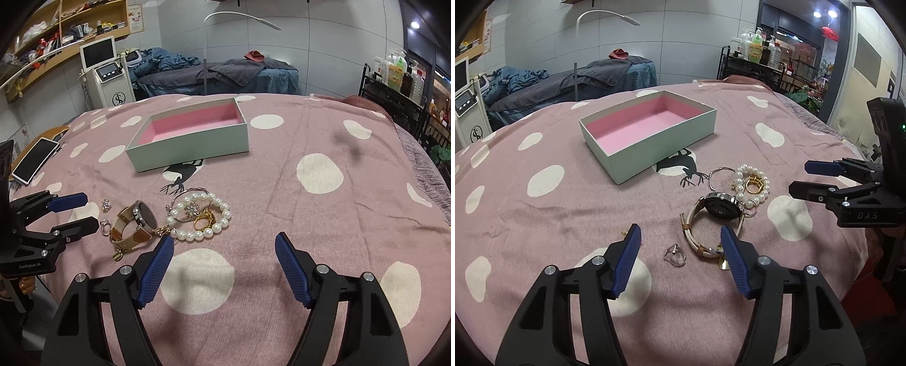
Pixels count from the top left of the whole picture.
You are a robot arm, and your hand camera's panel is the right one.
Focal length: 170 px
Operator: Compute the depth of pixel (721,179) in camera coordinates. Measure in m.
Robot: roughly 0.223 m
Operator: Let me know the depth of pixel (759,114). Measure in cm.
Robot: roughly 36.2 cm
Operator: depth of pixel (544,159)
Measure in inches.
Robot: roughly 9.2 in
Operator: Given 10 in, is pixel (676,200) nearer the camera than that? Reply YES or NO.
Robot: YES
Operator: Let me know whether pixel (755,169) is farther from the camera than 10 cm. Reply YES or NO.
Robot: YES
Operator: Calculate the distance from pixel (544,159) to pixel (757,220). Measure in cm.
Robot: roughly 33.9 cm
